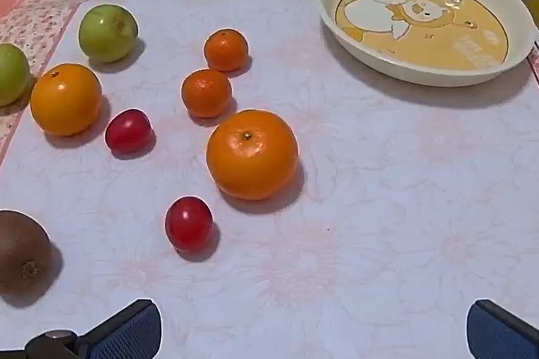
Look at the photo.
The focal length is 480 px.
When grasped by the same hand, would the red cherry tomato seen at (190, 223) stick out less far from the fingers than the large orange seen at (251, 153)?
yes
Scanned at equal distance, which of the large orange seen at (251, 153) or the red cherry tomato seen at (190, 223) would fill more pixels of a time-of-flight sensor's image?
the large orange
